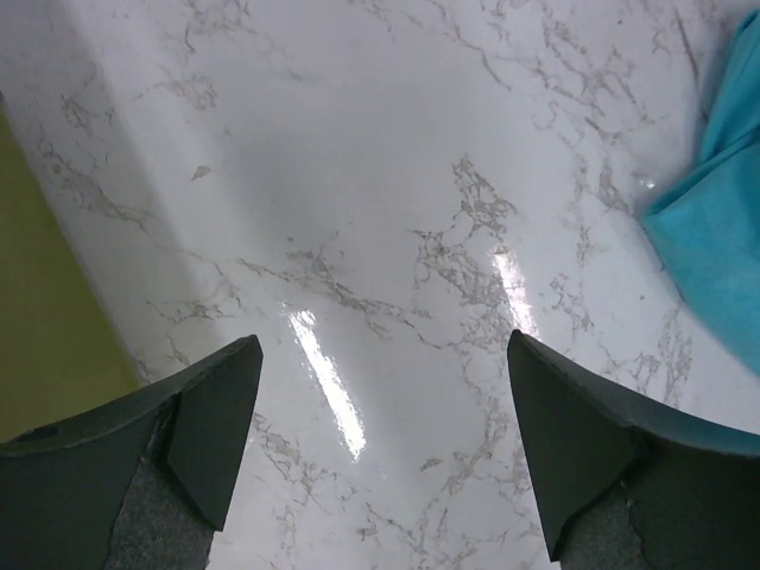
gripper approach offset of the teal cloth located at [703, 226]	4.7 inches
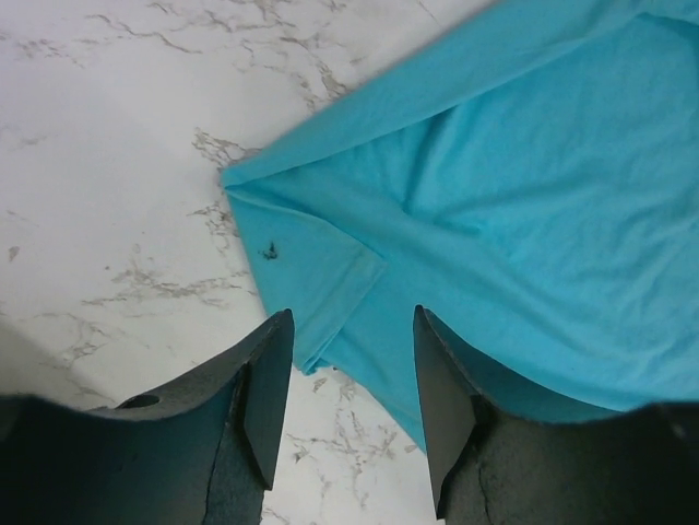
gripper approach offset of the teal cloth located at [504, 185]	5.6 inches
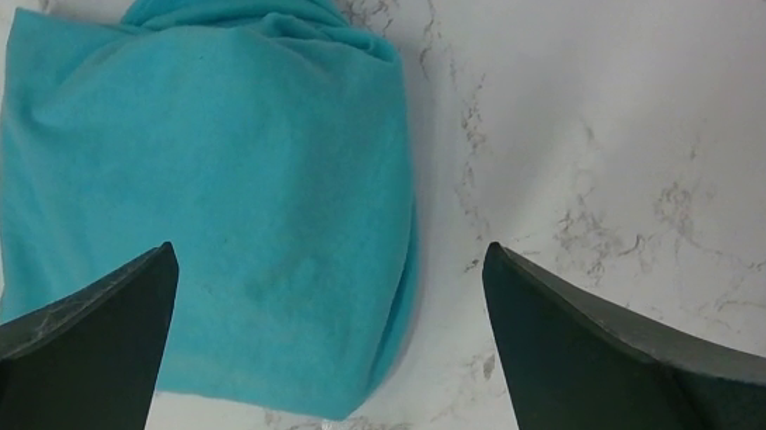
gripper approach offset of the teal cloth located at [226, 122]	3.3 inches
